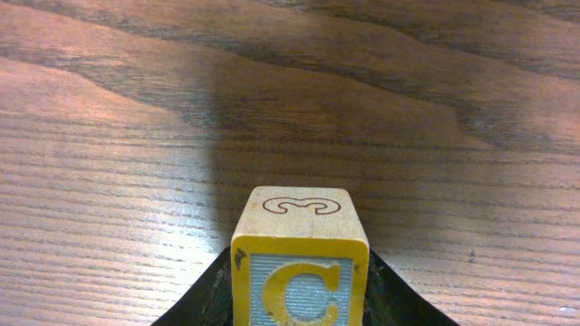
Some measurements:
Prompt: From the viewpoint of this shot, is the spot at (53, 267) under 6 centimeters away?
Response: no

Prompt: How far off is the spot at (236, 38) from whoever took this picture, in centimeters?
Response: The camera is 8.0 centimeters from the spot at (236, 38).

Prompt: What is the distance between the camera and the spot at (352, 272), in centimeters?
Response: About 7.0 centimeters from the camera.

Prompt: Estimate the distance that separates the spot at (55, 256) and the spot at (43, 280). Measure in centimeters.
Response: That's roughly 1.2 centimeters.

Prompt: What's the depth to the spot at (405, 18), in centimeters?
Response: The depth is 7.7 centimeters.

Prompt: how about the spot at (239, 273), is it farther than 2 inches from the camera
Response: yes

